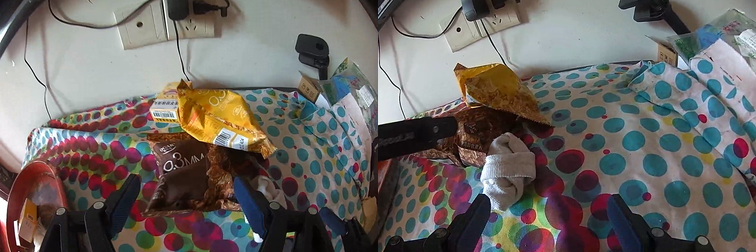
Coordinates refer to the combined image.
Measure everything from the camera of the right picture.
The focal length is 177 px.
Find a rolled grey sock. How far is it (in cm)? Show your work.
Position in the image: (508, 166)
Endpoints: (485, 158), (524, 187)
Size in pixels = √((524 − 485)² + (187 − 158)²) = 49 px
Physical size ≈ 4.2 cm
Depth = focal length × physical size ÷ size in pixels = 177 × 4.2 ÷ 49 = 15.2 cm
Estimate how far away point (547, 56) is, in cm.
31.9
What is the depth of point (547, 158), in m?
0.179
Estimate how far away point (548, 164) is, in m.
0.174
